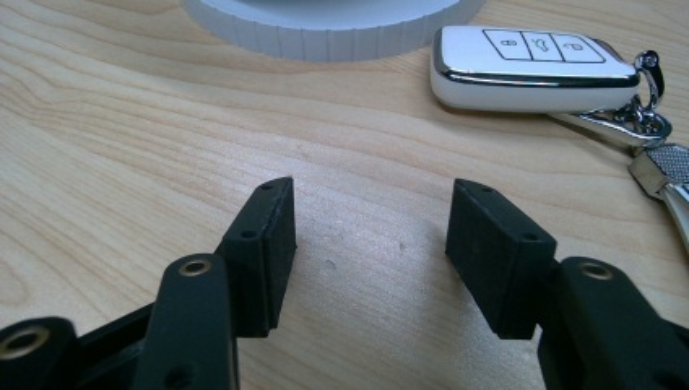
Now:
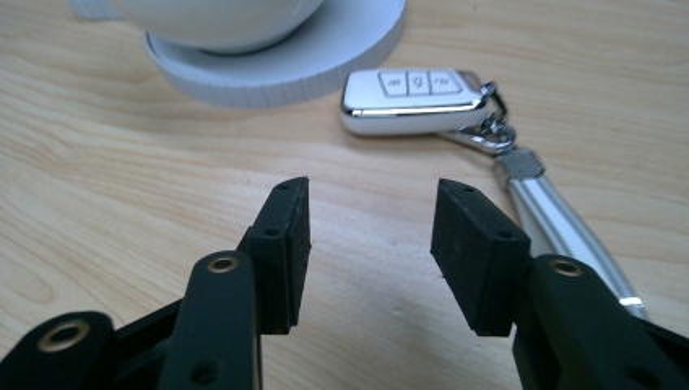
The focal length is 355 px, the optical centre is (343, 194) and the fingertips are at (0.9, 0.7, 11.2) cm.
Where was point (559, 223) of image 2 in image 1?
out of view
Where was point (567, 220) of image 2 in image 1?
out of view
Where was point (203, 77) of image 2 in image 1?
[247, 13]
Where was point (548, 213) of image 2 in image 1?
out of view
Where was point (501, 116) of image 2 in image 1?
[652, 100]
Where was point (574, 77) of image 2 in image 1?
out of view
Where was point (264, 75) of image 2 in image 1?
[330, 18]
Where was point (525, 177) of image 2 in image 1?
[681, 183]
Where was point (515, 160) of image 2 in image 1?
[668, 159]
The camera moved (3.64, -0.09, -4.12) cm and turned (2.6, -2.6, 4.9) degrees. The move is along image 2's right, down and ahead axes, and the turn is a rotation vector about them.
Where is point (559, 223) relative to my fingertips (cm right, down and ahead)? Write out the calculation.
In image 1: out of view, so can't triangulate
Estimated depth: about 12.8 cm
Right of the camera = (x - centre x) * depth / focal length = (559 - 343) * 12.8 / 355 = 7.8 cm
Down from the camera = (y - centre y) * depth / focal length = (223 - 194) * 12.8 / 355 = 1.0 cm
Offset = (right, down, depth) - fingertips = (7.8, 1.0, 12.8) - (0.9, 0.7, 11.2) = (6.9, 0.3, 1.6) cm
Between the fingers? no
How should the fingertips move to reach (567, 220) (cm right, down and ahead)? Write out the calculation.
In image 1: out of view, so can't triangulate
Estimated depth: about 12.9 cm
Right of the camera = (x - centre x) * depth / focal length = (567 - 343) * 12.9 / 355 = 8.1 cm
Down from the camera = (y - centre y) * depth / focal length = (220 - 194) * 12.9 / 355 = 0.9 cm
Offset = (right, down, depth) - fingertips = (8.1, 0.9, 12.9) - (0.9, 0.7, 11.2) = (7.2, 0.2, 1.7) cm
Between the fingers? no
